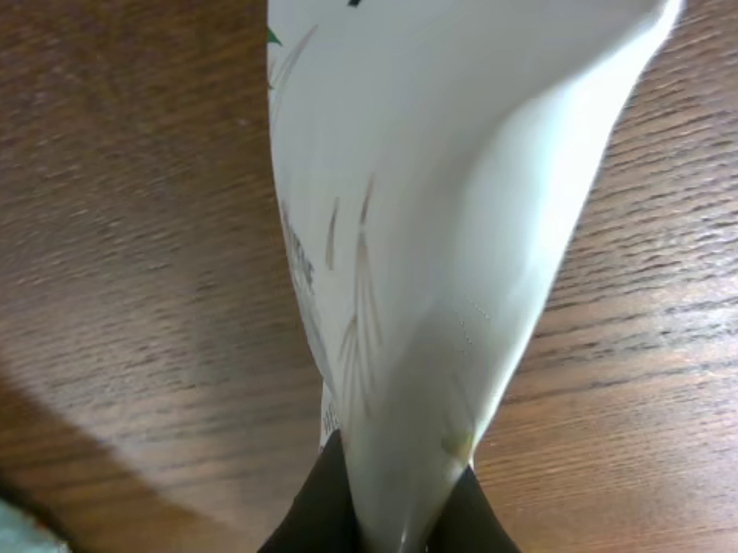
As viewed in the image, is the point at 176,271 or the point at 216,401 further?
the point at 216,401

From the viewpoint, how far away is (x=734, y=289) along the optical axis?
0.369ft

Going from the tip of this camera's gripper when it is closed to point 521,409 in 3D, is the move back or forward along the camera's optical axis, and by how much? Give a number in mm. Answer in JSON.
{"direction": "forward", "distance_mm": 40}

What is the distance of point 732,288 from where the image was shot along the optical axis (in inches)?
4.42

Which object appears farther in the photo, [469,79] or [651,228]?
[651,228]

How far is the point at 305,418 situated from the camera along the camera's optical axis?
0.467ft

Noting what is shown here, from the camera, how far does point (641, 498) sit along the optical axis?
149 millimetres

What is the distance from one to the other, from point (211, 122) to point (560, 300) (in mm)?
87

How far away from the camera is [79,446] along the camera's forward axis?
155 mm

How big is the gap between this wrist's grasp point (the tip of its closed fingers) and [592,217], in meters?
0.067

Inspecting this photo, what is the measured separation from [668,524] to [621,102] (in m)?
0.136

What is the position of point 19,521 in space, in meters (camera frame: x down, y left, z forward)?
(0.077, 0.109, 0.159)

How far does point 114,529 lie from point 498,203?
177mm

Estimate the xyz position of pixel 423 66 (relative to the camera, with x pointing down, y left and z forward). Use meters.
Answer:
(-0.028, -0.007, 0.067)

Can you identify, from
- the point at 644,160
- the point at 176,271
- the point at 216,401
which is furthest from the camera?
the point at 216,401

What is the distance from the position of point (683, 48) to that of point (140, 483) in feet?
0.606

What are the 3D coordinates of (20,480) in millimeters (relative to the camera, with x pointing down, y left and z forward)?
(66, 113, 165)

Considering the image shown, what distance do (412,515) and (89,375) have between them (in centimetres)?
11.0

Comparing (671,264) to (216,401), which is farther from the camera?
(216,401)

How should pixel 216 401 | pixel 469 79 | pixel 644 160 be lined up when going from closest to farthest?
pixel 469 79 < pixel 644 160 < pixel 216 401

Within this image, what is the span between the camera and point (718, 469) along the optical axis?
140 millimetres

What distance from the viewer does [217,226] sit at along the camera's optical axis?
0.376ft

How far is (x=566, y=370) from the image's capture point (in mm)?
127

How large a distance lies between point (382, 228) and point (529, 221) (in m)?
0.025

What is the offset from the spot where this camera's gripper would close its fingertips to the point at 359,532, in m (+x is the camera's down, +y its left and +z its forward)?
(0.000, 0.005, -0.028)

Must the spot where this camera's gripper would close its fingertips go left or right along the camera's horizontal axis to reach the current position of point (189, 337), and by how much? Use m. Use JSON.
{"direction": "left", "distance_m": 0.050}

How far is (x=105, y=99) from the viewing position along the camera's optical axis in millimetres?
103
